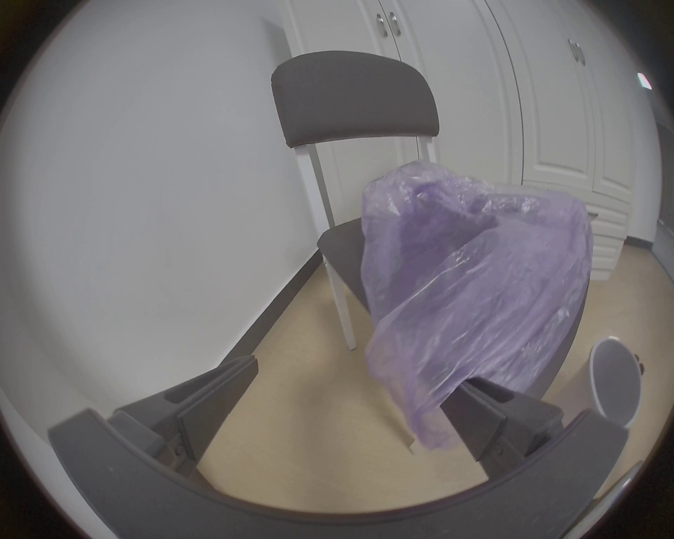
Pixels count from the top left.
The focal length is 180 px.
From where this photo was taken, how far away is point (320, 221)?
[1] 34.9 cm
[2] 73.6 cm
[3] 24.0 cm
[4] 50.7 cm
1

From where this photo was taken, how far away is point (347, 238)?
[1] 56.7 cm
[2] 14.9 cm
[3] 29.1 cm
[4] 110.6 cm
3

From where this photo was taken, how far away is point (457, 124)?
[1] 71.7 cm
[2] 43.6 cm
2

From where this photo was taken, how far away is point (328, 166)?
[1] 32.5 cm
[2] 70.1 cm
2

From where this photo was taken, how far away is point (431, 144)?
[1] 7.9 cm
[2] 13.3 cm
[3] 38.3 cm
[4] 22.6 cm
3

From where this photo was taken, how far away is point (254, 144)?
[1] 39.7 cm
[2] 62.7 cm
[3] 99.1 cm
2

